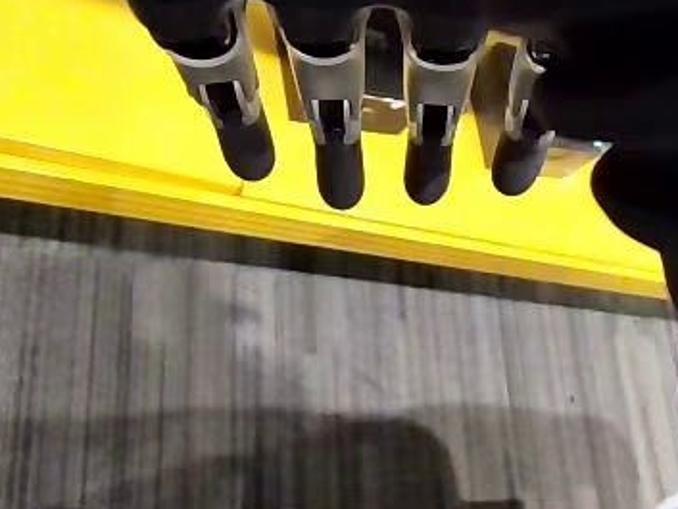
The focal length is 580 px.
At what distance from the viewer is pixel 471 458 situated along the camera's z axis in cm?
66.7

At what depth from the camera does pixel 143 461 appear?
569 mm

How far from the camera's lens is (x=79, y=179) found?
1.448 feet

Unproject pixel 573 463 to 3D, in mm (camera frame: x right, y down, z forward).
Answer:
(302, 274, 708)

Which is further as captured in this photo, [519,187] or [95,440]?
[95,440]

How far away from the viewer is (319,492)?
0.603 meters

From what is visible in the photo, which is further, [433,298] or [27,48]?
[433,298]

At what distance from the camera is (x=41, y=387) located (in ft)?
1.856

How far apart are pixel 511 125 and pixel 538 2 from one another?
0.095 meters

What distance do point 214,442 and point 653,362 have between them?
0.635m

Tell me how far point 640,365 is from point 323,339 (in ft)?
1.610

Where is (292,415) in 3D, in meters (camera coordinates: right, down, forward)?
(-0.046, 0.168, 0.620)

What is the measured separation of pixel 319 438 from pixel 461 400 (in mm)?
180

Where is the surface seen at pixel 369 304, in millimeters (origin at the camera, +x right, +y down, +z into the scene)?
(37, 59, 691)

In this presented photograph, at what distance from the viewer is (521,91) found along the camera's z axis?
13.4cm

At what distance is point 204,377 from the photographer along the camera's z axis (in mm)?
606

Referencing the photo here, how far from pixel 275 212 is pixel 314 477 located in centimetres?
29.4

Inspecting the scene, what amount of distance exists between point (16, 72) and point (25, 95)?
1.7cm

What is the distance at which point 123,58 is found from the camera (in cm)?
45.2

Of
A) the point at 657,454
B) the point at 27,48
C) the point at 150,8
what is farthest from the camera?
the point at 657,454

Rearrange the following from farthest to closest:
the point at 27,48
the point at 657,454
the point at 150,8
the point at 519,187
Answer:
the point at 657,454 → the point at 27,48 → the point at 519,187 → the point at 150,8

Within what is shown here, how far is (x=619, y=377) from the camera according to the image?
779mm

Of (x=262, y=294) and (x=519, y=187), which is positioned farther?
(x=262, y=294)
